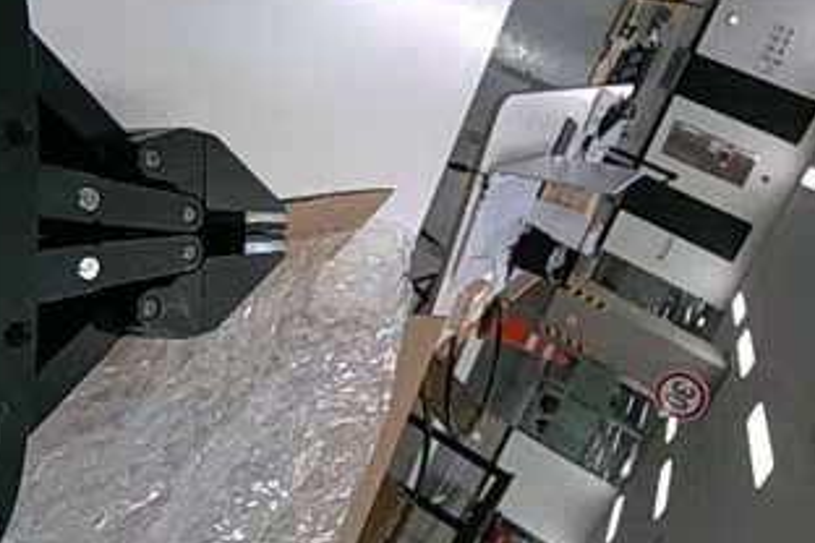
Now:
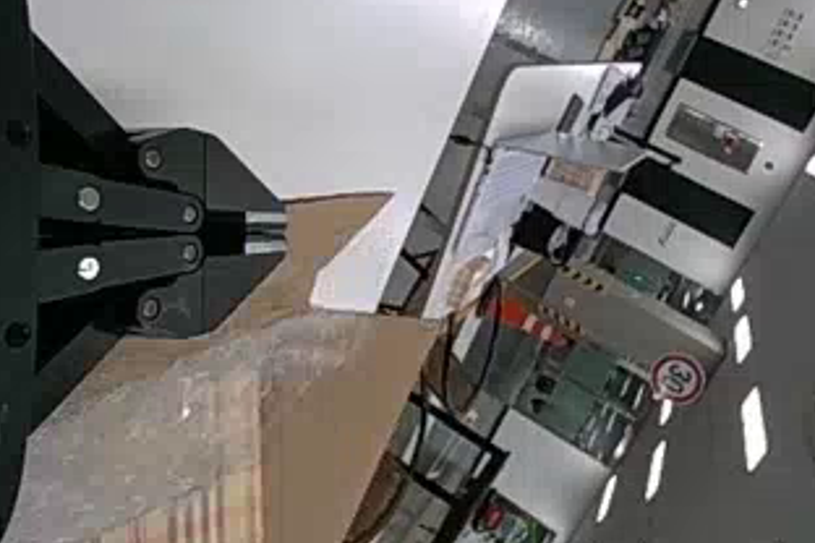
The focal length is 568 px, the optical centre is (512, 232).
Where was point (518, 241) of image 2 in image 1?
[517, 263]
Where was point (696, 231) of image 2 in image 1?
[695, 246]
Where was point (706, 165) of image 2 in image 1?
[703, 180]
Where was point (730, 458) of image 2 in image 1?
[737, 474]
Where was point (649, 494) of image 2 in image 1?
[657, 513]
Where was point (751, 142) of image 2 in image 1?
[746, 156]
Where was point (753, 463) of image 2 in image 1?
[761, 479]
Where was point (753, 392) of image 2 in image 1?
[758, 407]
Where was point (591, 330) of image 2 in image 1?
[594, 348]
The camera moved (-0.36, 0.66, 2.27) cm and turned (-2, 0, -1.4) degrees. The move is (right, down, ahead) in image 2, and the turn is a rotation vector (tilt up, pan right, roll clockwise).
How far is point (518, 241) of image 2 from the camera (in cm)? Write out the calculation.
Match in image 1: (517, 263)
Lens distortion: small
Without the rotation = (517, 263) rotated by (2, 0, 1.4) degrees = (516, 243)
Disparity in x = 516 − 518 = -2 px, too small to triangulate
Depth ≈ 155.0 cm
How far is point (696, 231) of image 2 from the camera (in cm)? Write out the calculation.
Match in image 1: (695, 246)
Lens distortion: small
Without the rotation = (695, 246) rotated by (2, 0, 1.4) degrees = (695, 231)
Disparity in x = 695 − 696 = -1 px, too small to triangulate
Depth ≈ 1041.9 cm
